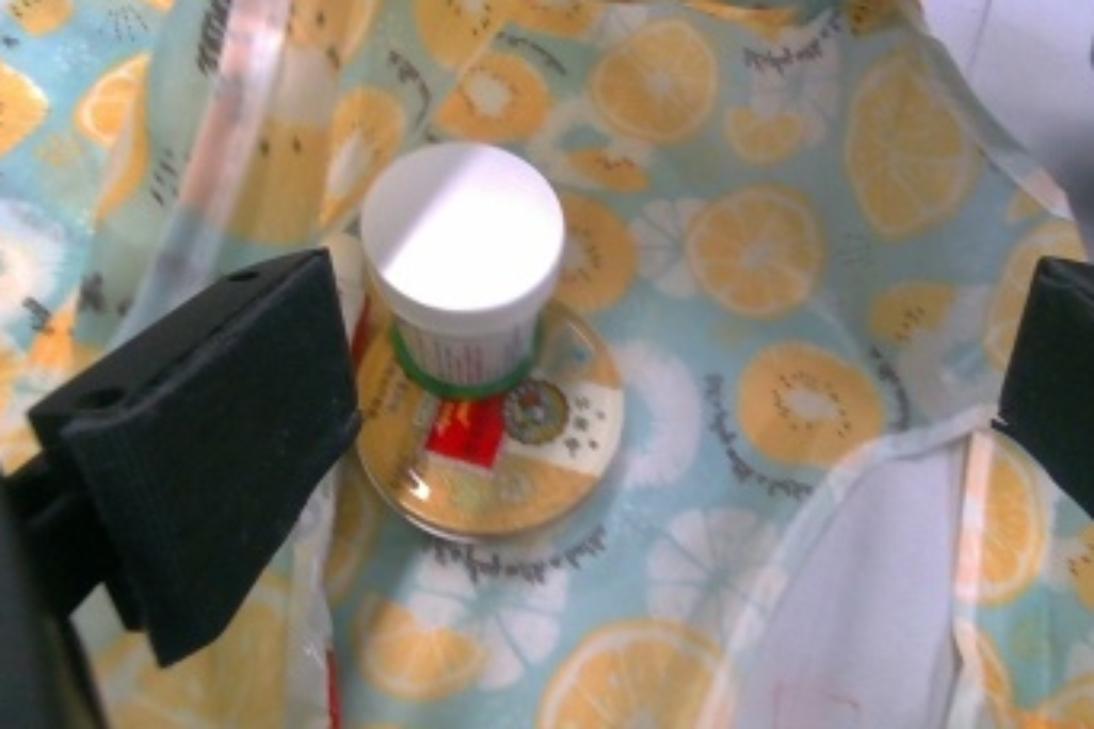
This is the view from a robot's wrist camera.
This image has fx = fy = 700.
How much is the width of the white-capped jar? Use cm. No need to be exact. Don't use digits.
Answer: four centimetres
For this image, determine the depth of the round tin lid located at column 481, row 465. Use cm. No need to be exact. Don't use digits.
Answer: seventeen centimetres
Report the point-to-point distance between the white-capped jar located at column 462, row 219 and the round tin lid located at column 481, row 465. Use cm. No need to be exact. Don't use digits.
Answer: six centimetres
